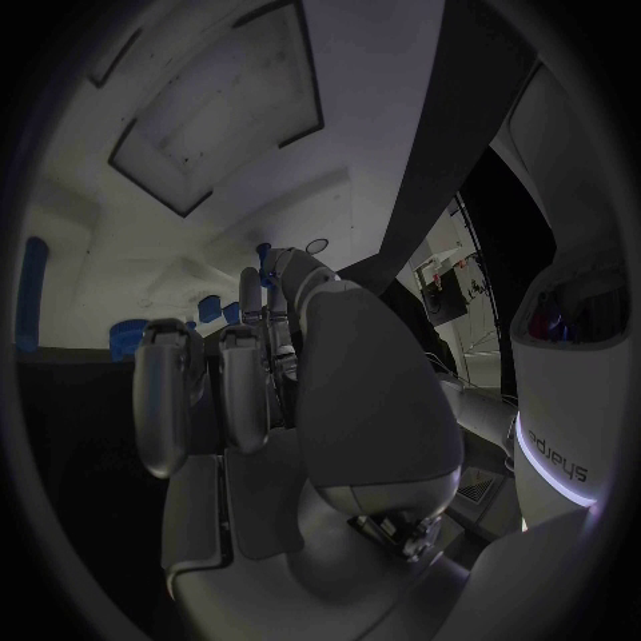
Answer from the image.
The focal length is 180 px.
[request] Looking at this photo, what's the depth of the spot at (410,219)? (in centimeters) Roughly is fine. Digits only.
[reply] 19
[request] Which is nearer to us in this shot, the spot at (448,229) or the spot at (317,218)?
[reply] spot at (317,218)
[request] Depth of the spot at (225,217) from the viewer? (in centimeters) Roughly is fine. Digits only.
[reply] 10
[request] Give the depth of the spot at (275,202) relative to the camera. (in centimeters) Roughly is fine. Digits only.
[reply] 10
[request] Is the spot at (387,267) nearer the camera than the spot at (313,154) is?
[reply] no
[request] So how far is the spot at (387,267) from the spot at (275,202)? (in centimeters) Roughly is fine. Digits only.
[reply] 31
